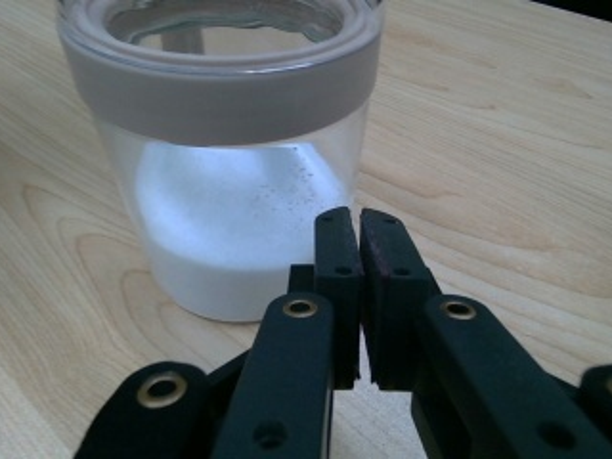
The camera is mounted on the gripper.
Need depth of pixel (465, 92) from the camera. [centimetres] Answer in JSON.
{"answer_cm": 26.9}
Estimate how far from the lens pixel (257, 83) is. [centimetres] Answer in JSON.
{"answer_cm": 8.1}
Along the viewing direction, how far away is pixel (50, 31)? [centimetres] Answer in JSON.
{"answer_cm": 30.8}
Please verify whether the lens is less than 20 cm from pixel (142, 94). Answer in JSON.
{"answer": true}
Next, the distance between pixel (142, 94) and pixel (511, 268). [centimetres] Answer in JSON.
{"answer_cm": 15.0}
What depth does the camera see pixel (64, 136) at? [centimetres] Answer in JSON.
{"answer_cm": 21.8}
